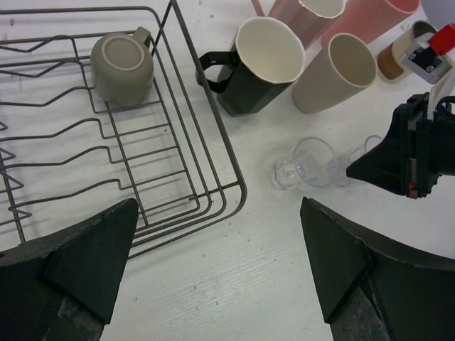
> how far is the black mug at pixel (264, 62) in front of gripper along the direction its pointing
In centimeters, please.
22.1 cm
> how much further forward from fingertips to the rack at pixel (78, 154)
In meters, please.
0.141 m
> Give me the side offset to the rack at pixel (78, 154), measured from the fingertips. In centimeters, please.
Left by 16.2 cm
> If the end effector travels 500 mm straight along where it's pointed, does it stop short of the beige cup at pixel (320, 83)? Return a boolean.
False
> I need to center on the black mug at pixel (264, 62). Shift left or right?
Right
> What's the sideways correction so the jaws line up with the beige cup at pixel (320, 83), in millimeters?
Right by 125 mm
